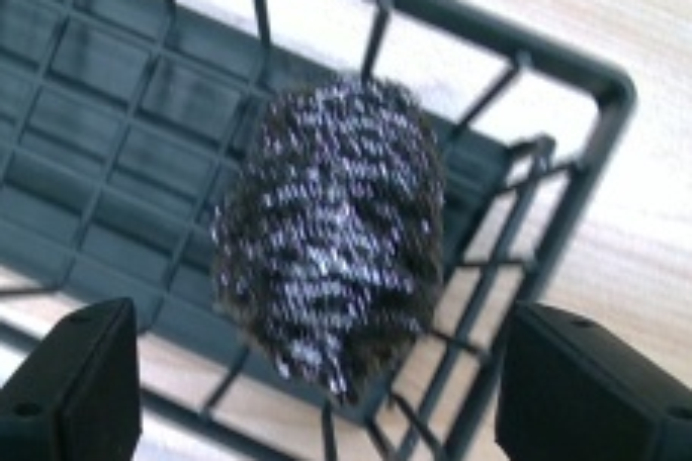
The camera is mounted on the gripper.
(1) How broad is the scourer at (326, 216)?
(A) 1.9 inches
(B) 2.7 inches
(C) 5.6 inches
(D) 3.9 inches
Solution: A
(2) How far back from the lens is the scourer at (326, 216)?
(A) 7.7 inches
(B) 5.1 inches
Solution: B
